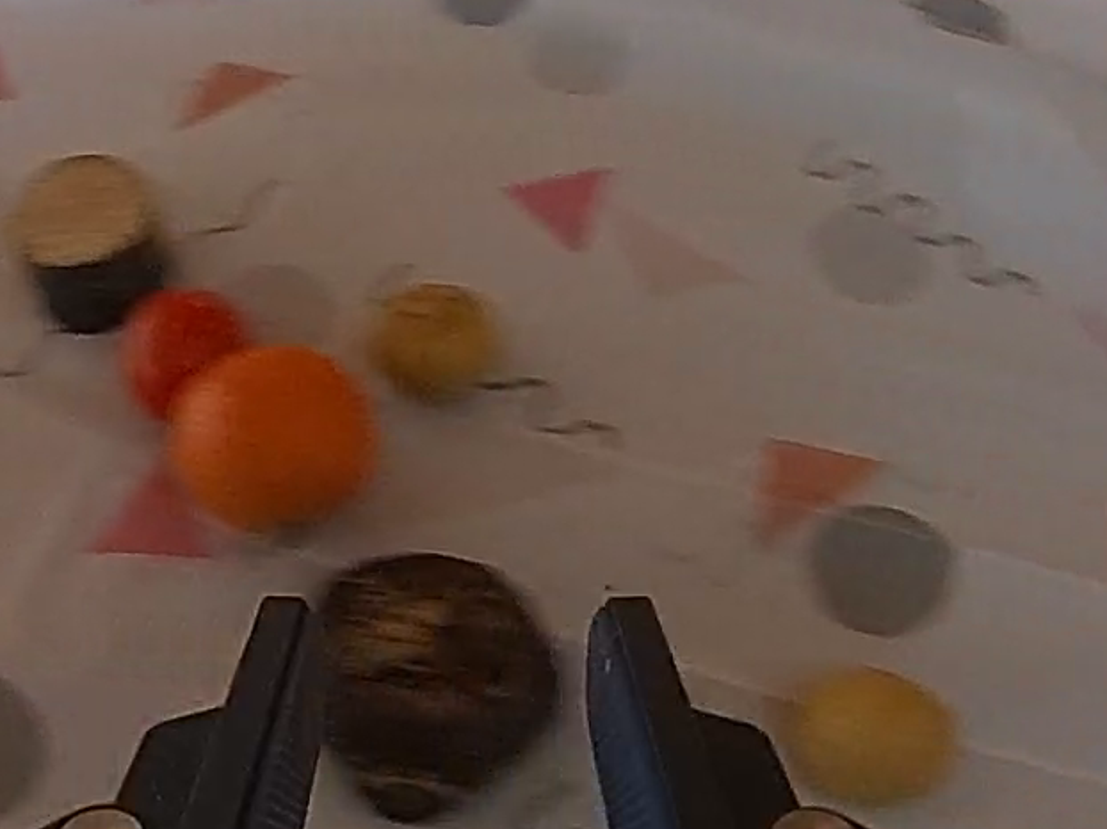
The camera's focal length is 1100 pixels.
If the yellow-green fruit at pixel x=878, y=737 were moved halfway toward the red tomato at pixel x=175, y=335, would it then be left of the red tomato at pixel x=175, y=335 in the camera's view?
no
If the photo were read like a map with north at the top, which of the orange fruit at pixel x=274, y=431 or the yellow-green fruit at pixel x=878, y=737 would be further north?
the orange fruit
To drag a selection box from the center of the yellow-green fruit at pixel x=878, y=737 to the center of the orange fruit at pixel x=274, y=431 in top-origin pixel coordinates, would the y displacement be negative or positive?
negative
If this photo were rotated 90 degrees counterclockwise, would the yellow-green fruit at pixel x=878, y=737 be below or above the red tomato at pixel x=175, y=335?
above
